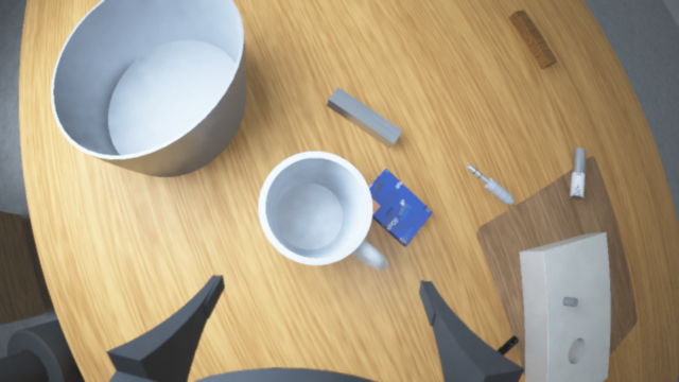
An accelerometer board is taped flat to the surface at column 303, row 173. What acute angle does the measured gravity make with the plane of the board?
5°

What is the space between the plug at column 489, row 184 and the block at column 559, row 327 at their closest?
5 centimeters

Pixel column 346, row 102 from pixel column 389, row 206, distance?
10 centimeters

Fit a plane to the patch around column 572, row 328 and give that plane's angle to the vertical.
90°

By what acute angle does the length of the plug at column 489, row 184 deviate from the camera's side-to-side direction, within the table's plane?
34°

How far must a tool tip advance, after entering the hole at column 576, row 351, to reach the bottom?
1 centimeter

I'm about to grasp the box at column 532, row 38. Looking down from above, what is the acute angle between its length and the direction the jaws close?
62°

